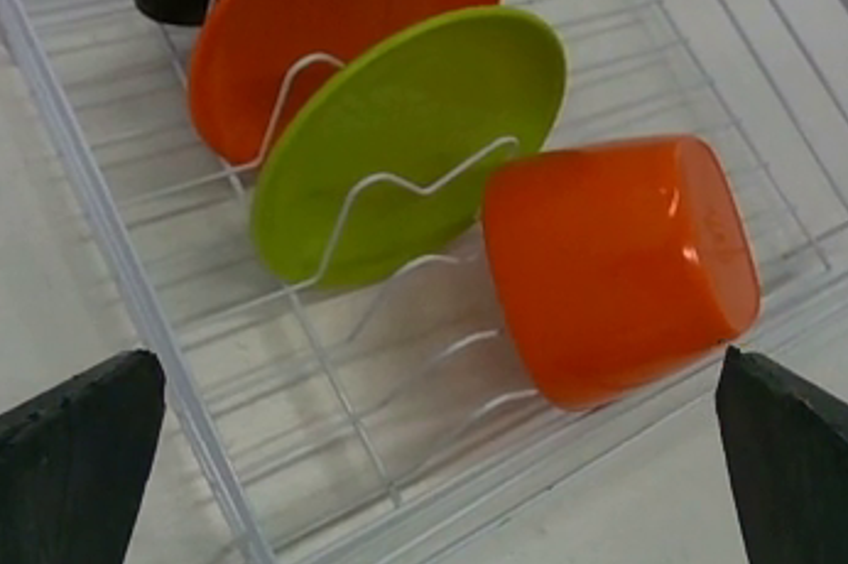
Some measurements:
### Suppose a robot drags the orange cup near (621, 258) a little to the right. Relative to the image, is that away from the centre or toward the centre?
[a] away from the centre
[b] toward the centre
[a] away from the centre

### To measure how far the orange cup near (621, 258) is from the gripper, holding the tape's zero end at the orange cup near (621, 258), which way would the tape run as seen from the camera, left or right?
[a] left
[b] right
[a] left

